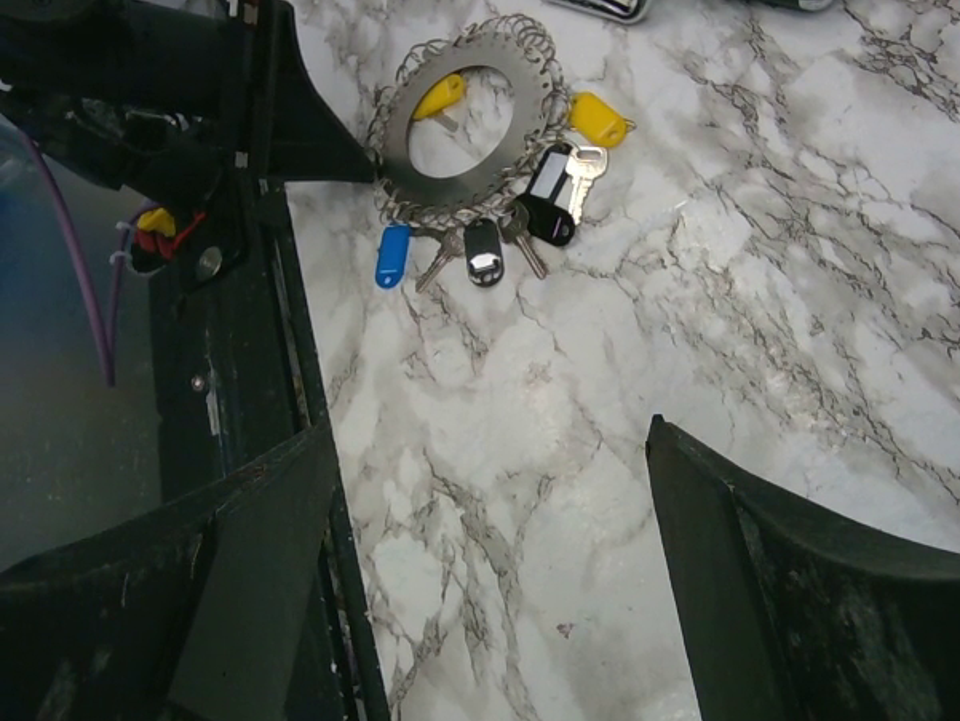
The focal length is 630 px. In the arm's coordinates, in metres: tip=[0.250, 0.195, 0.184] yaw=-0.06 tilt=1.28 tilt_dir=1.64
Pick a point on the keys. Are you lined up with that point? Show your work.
Keys: at (484, 250)
Spot straight below the gripper: (657, 520)
Gap right in the image ≈ -0.088 m
Gap up in the image ≈ 0.165 m
Image right, in the arm's axes = (cos(yaw), sin(yaw)) = (cos(-0.06), sin(-0.06)) = (0.998, -0.060)
Image up, in the arm's axes = (-sin(yaw), cos(yaw)) = (0.060, 0.998)
Move = gap right * image right + gap up * image up = -0.088 * (0.998, -0.060) + 0.165 * (0.060, 0.998) = (-0.078, 0.170) m
New position = tip + move = (0.250, 0.195) + (-0.078, 0.170) = (0.172, 0.365) m
Length of the move = sqrt((-0.078)^2 + 0.170^2) = 0.187 m
Lined up (within 0.02 m)? 0.187 >= 0.02, so no
